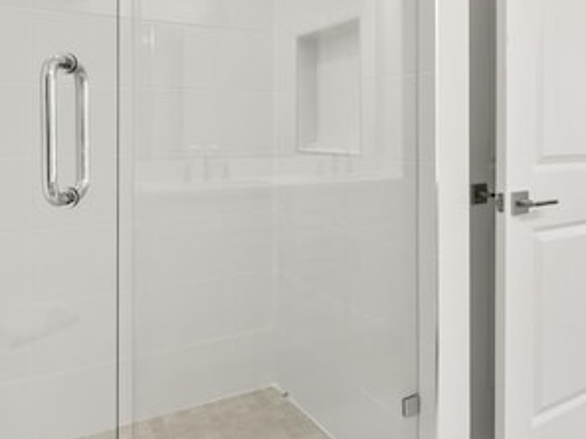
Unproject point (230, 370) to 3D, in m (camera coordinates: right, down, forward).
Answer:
(-0.18, 0.45, 1.85)

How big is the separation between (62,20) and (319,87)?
877mm

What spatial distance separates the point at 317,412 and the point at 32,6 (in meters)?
1.57

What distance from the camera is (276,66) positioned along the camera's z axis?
1.68 metres

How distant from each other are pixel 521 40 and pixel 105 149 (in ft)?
4.42

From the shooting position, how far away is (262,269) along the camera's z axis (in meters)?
1.86

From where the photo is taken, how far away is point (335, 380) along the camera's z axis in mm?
1872

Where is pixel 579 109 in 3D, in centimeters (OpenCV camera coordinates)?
(93, -36, 174)

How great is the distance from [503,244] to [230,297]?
85cm

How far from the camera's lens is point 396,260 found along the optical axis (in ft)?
5.67

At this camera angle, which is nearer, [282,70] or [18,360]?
[282,70]

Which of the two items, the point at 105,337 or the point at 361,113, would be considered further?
the point at 105,337

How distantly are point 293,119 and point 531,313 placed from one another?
941mm

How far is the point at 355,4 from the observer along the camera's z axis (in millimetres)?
1656

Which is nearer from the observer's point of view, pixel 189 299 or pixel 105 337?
pixel 189 299

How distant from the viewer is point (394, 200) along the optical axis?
1.71 metres

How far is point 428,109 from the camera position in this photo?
1584mm

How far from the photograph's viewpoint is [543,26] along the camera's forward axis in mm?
1628

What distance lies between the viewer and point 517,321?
1.71 meters

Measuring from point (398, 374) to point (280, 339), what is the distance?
40 centimetres

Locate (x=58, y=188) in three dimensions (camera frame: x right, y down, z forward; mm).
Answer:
(-738, -110, 1896)
